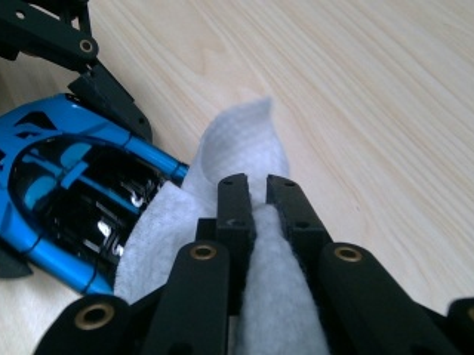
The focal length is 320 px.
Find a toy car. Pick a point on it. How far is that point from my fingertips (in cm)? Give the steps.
Where the fingertips would meet: at (248, 202), depth ~ 11.2 cm
Toy car: at (57, 178), depth ~ 12.2 cm
Ahead = object depth - fingertip depth = 12.2 - 11.2 = 1.0 cm
Right of the fingertips ~ -7.2 cm
Down from the fingertips ~ -0.8 cm
Straight-line distance = sqrt(ahead**2 + right**2 + down**2) = sqrt(1.0**2 + (-7.2)**2 + (-0.8)**2) = 7.3 cm
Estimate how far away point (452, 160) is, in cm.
17.9
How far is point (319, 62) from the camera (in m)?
0.203
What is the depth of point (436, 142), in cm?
18.3
